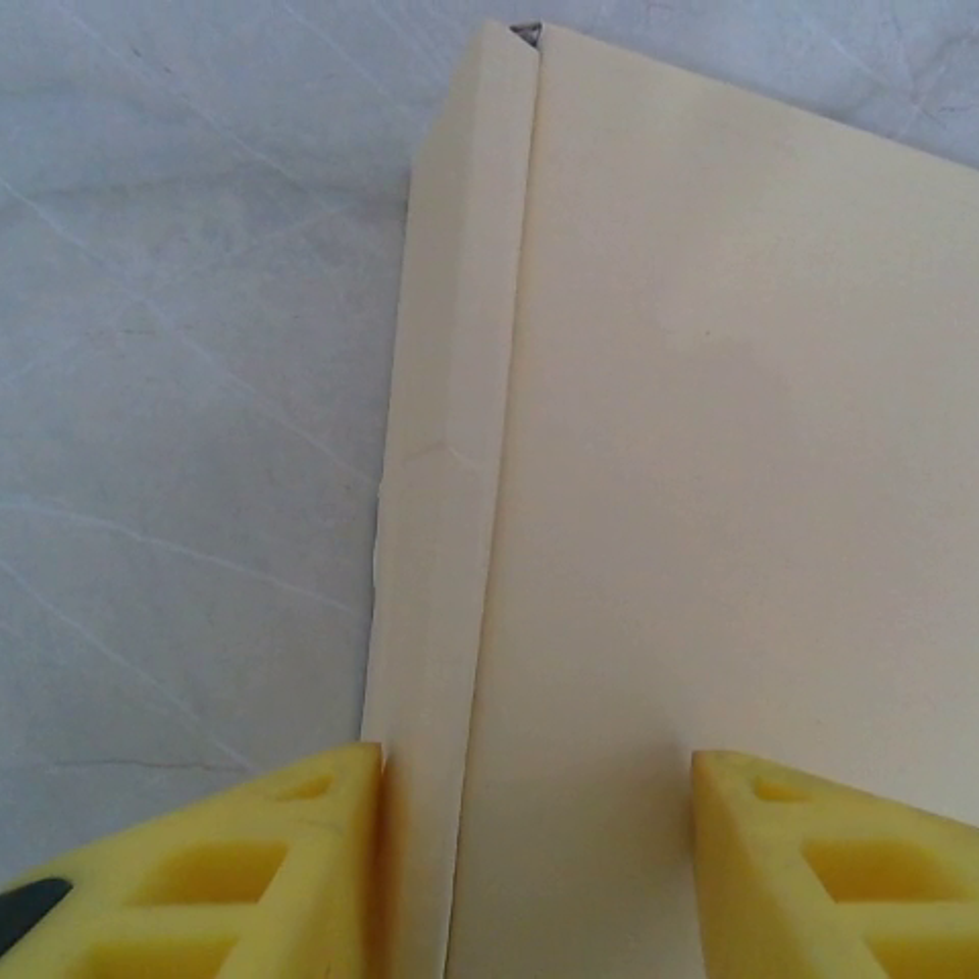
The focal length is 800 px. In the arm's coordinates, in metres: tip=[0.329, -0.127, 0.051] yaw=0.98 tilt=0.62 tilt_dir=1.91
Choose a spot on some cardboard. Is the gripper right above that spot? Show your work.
Cardboard: pixel (847, 514)
Spot straight below the gripper: (531, 787)
Error right in the image ≈ 0.052 m
Error up in the image ≈ 0.032 m
Image right, in the arm's axes = (cos(yaw), sin(yaw)) = (cos(0.98), sin(0.98)) = (0.557, 0.830)
Image up, in the arm's axes = (-sin(yaw), cos(yaw)) = (-0.830, 0.557)
Move = error right · image right + error up · image up = 0.052 · (0.557, 0.830) + 0.032 · (-0.830, 0.557) = (0.002, 0.061) m
Goal = tip + move = (0.329, -0.127) + (0.002, 0.061) = (0.331, -0.066) m
Distance to move = √(0.002² + 0.061²) = 0.061 m
Lined up (within 0.02 m)? 0.061 ≥ 0.02, so no
